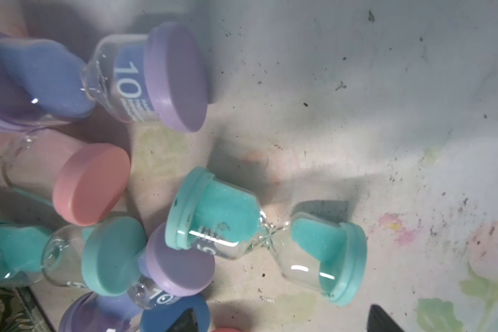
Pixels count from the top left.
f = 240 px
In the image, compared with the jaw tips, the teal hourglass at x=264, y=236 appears higher.
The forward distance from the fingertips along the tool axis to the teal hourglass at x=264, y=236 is 7 cm.
